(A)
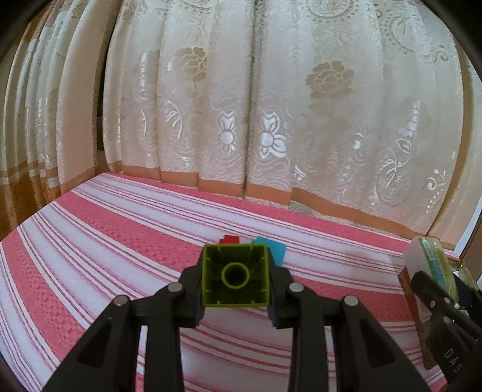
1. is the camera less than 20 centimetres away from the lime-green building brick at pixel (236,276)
yes
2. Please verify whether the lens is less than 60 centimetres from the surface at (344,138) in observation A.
yes
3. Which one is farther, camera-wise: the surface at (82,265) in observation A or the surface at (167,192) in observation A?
the surface at (167,192) in observation A
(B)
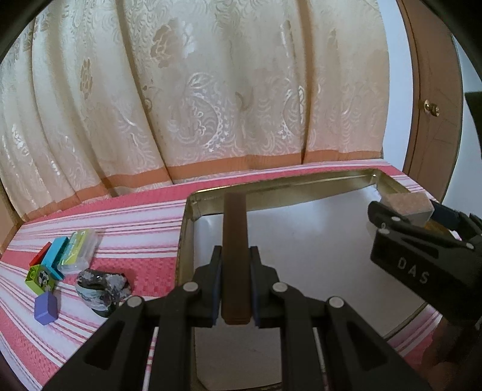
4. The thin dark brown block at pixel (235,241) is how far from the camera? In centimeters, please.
11.1 centimetres
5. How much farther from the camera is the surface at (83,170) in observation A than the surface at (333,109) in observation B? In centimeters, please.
5.9 centimetres
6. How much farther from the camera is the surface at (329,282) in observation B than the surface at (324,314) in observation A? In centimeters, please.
8.5 centimetres
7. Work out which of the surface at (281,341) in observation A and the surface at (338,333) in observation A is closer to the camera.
the surface at (338,333) in observation A
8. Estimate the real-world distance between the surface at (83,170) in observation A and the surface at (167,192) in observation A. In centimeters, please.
25.5 centimetres
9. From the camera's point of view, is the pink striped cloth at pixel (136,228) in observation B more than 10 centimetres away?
yes
